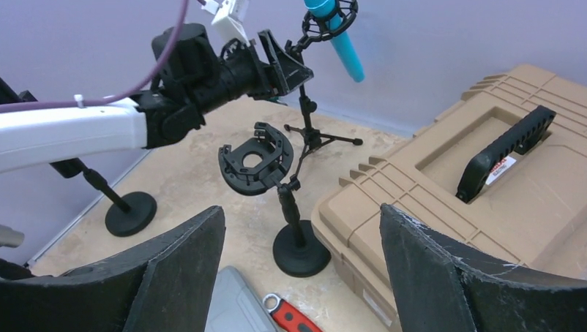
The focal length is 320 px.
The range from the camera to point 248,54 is 48 centimetres.
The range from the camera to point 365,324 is 48 centimetres.
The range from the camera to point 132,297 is 8 centimetres.
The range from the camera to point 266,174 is 45 centimetres.
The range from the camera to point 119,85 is 78 centimetres.
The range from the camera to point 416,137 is 43 centimetres.
